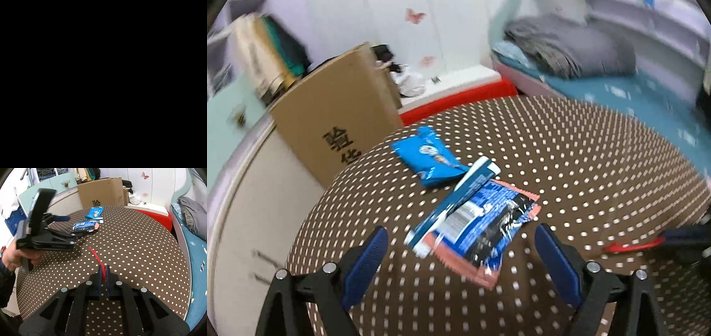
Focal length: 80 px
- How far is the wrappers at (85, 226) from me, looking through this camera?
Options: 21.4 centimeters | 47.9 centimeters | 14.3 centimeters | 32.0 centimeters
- 21.4 centimeters
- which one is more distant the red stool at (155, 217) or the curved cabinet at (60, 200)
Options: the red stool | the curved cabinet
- the red stool
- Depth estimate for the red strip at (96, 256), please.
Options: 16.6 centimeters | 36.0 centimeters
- 16.6 centimeters
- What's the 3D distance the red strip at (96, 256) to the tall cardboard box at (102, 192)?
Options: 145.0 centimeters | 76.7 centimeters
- 76.7 centimeters
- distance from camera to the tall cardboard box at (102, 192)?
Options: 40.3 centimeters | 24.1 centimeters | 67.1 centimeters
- 67.1 centimeters
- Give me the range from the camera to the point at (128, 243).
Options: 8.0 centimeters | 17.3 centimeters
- 17.3 centimeters
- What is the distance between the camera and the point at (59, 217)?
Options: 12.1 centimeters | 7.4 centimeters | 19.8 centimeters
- 19.8 centimeters
